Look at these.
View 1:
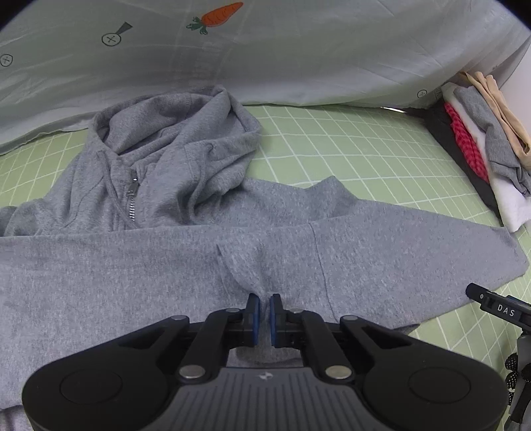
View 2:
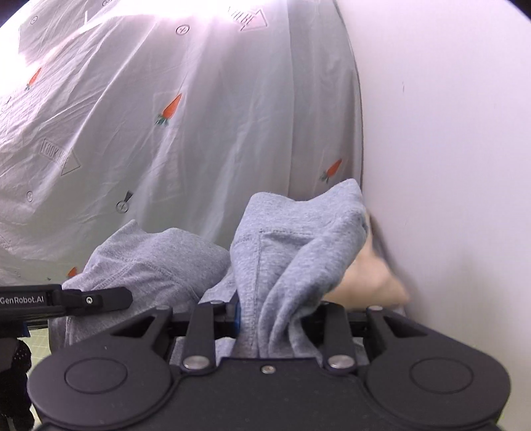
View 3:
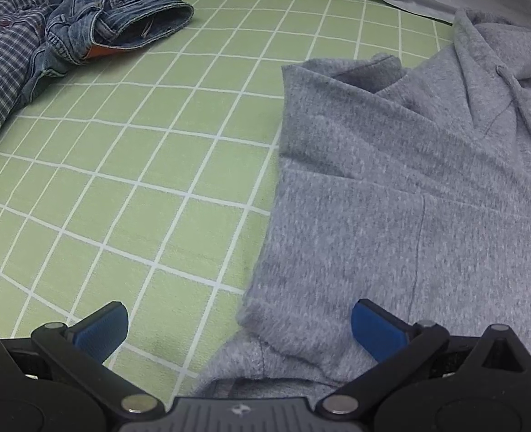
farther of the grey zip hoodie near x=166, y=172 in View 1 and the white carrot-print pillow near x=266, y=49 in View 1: The white carrot-print pillow
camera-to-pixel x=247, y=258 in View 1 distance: 171 mm
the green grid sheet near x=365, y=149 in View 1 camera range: 342 mm
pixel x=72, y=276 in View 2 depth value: 493 mm
